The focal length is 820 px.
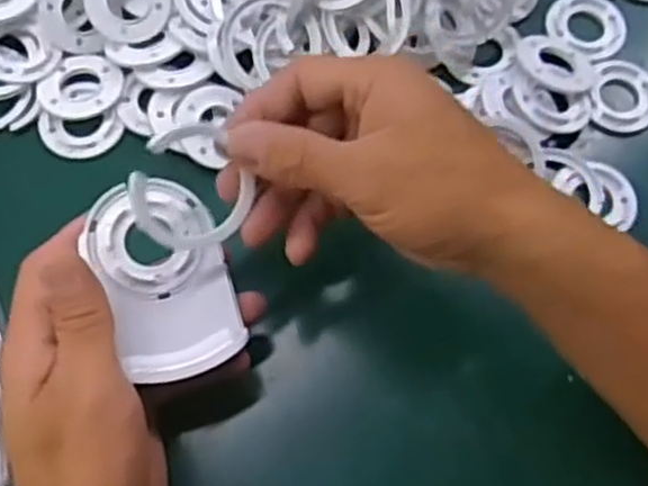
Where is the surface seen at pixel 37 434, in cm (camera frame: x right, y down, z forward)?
(-10.3, 6.9, 30.3)

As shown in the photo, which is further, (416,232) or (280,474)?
(280,474)

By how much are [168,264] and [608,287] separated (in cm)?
17.8

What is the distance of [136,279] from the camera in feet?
1.147

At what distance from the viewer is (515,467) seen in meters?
0.370

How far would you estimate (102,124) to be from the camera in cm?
43.5

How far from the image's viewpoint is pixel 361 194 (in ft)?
1.022

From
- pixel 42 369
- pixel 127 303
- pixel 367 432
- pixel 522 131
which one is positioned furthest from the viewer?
pixel 522 131

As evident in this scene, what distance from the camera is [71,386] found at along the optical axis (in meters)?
0.304

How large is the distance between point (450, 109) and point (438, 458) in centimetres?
16.0

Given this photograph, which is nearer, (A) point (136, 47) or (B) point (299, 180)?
(B) point (299, 180)

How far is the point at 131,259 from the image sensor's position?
0.350 m

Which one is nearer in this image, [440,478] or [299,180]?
[299,180]

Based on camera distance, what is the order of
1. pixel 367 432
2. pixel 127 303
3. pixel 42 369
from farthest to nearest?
1. pixel 367 432
2. pixel 127 303
3. pixel 42 369

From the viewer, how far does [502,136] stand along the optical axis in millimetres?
428

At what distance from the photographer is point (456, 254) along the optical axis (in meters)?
0.315

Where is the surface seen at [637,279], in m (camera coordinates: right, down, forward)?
(0.115, 0.013, 0.299)

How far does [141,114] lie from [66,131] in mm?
40

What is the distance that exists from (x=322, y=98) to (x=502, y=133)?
0.133 metres

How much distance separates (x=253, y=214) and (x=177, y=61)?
14.3 cm

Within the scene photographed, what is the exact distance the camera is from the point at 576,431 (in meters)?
0.369

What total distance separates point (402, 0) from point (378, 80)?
0.102m

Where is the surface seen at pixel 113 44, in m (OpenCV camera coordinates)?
(-0.113, -0.107, 0.442)
